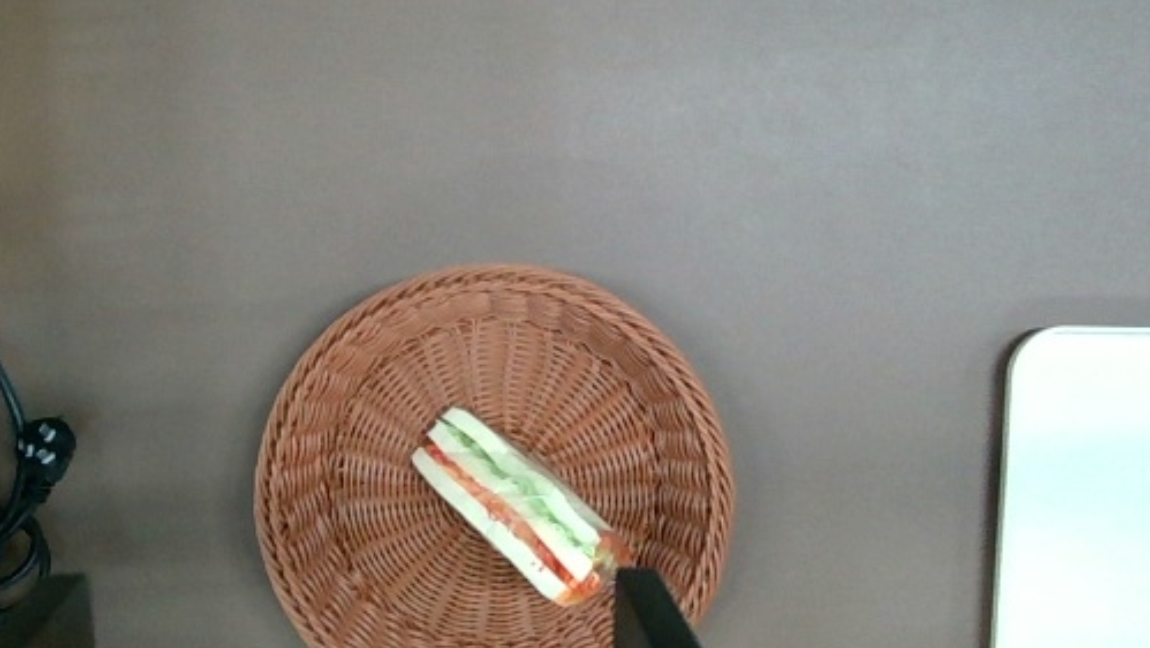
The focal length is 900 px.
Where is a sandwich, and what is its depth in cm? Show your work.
Location: (515, 510)
Edges: (487, 539), (551, 473)
Size in pixels = sqrt((551 - 487)^2 + (539 - 473)^2) = 92 px
Actual size: about 5.2 cm
Depth = focal length * actual size / size in pixels = 900 * 5.2 / 92 = 50.9 cm
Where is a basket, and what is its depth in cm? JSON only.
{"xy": [337, 413], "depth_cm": 58.1}
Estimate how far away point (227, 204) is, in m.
0.594
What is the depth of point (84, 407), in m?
0.605
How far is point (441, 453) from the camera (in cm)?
55.6
